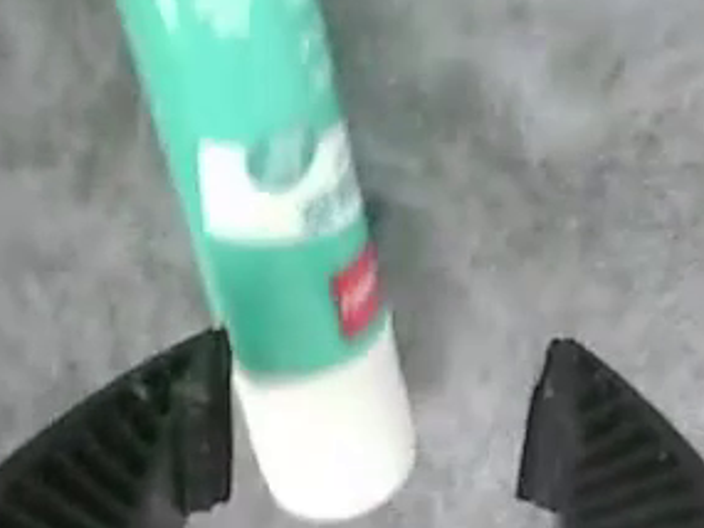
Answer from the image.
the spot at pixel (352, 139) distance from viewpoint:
0.133 metres
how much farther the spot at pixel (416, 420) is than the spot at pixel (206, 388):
0.035 metres
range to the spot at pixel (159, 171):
0.135 metres
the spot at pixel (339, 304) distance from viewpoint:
0.128 metres
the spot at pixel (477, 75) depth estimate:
0.129 metres
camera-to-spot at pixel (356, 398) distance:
0.136 metres
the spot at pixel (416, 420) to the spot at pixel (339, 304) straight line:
0.032 metres
